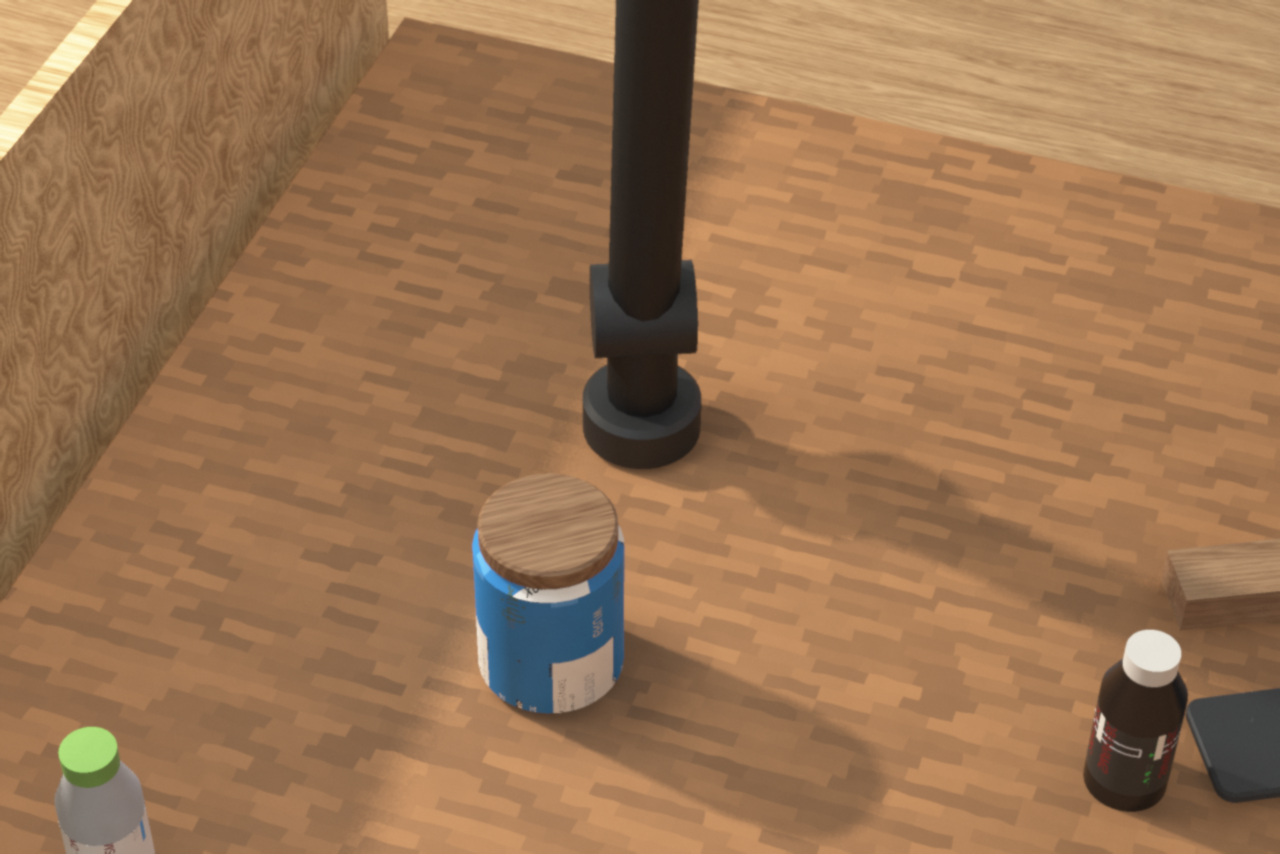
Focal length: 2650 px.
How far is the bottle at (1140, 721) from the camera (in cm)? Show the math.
Physical size ≈ 4.8 cm
Edge pixels: (1095, 711), (1180, 730)
Size in the image = √((1180 − 1095)² + (730 − 711)²) = 87 px
Depth = focal length × physical size / size in the image = 2650 × 4.8 / 87 = 146.2 cm
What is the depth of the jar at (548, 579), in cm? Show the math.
Physical size ≈ 14.2 cm
Edge pixels: (548, 474), (548, 712)
Size in the image = 712 − 474 = 238 px
Depth = focal length × physical size / size in the image = 2650 × 14.2 / 238 = 158.1 cm
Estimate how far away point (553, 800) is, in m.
1.520
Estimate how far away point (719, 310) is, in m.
1.816
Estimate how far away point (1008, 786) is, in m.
1.530
